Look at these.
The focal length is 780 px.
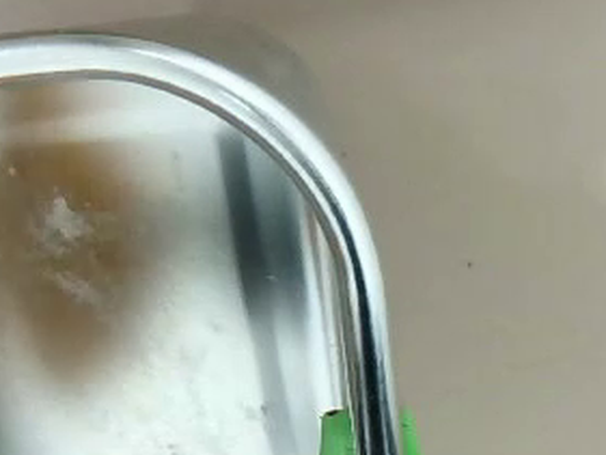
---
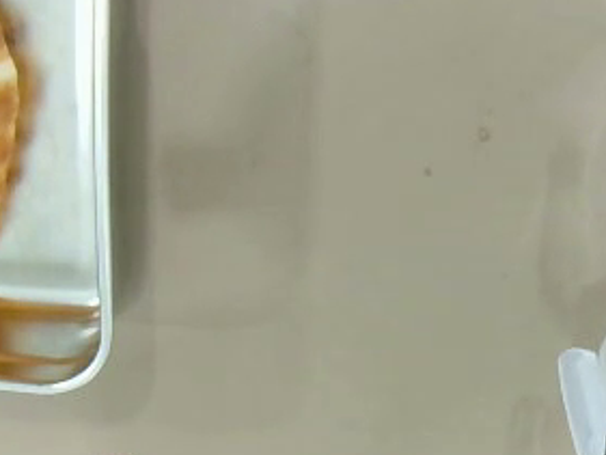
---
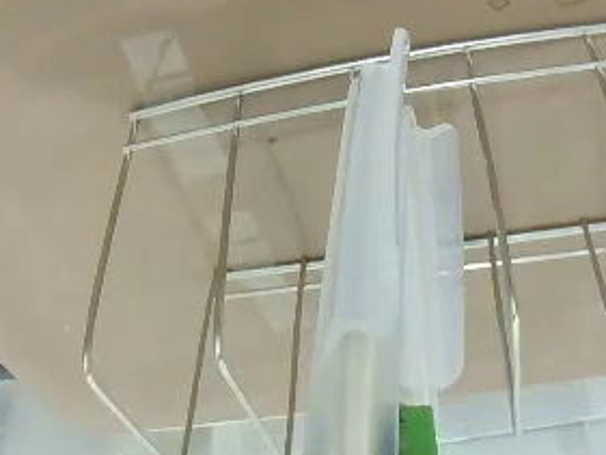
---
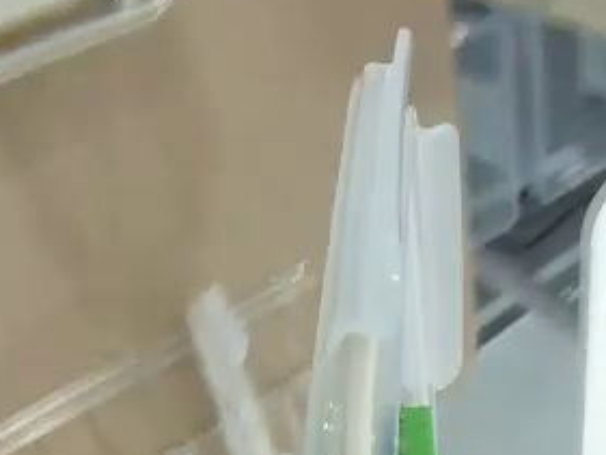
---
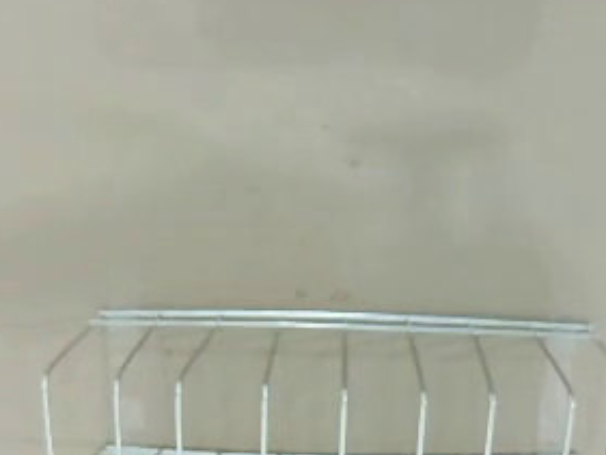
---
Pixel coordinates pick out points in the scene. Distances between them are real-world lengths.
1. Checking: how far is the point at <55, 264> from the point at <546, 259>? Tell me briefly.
Estimated: 11.6 in.
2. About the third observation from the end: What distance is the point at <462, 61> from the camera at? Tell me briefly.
9.3 in.
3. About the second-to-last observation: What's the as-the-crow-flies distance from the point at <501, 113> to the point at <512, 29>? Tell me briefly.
Straight line: 8.1 in.
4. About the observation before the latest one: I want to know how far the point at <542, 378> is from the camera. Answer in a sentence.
It's 80.0 in away.
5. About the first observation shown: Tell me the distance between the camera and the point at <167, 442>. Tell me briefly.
About 9.4 in.
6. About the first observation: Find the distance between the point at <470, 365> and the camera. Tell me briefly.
About 8.5 in from the camera.
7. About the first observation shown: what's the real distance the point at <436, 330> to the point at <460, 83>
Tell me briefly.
Looks like 2.7 in.
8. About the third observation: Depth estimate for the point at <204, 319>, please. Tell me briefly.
Roughly 13.6 in from the viewpoint.
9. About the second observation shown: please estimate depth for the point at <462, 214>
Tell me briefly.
Roughly 12.1 in.
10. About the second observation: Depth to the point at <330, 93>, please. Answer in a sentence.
The point at <330, 93> sits about 11.6 in away.
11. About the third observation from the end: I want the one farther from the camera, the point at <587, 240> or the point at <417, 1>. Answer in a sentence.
The farther one is the point at <587, 240>.
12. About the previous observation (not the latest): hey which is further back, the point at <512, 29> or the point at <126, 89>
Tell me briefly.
The point at <512, 29>, I'd say.
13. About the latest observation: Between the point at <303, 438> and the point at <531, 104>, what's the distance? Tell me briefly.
Close to 9.5 in.
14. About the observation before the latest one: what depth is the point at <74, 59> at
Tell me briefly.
About 16.9 in.
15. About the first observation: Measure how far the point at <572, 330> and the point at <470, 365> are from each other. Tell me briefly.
About 1.2 in, straight-line.
